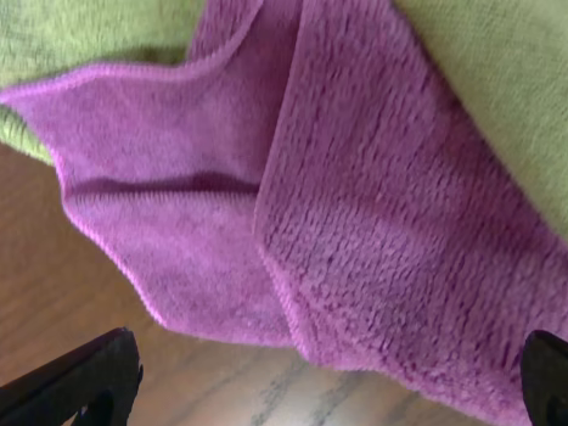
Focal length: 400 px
Query: Give the end-effector-frame move to the green cloth at (13, 41), all three parts.
A) 12 centimeters right; 7 centimeters down; 9 centimeters forward B) 12 centimeters left; 7 centimeters down; 9 centimeters forward C) 12 centimeters left; 7 centimeters up; 9 centimeters forward D) 12 centimeters right; 7 centimeters up; 9 centimeters forward
Result: C
